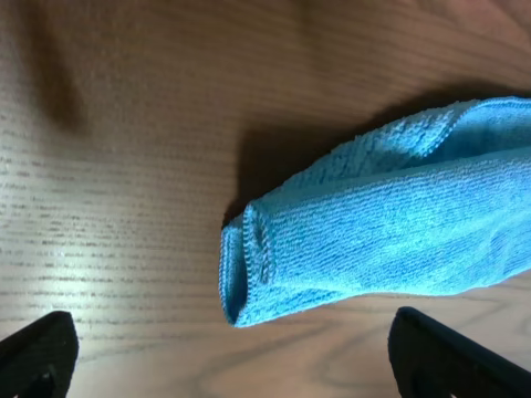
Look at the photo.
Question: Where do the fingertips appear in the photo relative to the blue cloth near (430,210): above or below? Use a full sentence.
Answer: In the photo, the fingertips are below the blue cloth near (430,210).

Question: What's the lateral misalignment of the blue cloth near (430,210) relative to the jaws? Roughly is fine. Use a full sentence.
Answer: Laterally, the blue cloth lies away from the gripper tips by 4 inches right.

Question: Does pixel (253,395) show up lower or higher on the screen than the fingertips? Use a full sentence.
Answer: In the photo, pixel (253,395) appears lower than the fingertips.

